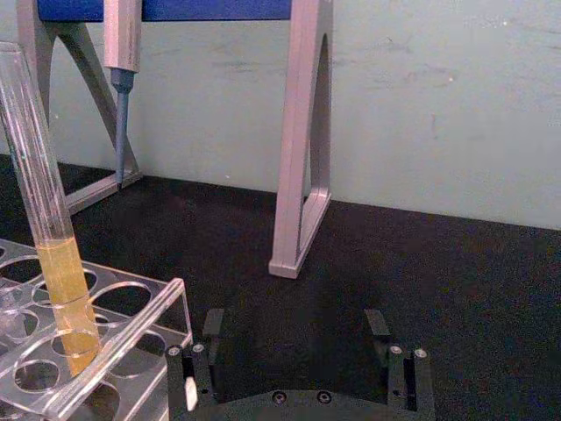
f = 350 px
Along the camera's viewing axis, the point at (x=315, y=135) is 37.6 centimetres out.
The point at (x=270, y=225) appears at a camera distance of 38.6 centimetres.
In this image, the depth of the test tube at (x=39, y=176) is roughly 15.5 centimetres.
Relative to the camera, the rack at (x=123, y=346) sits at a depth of 14.4 centimetres.
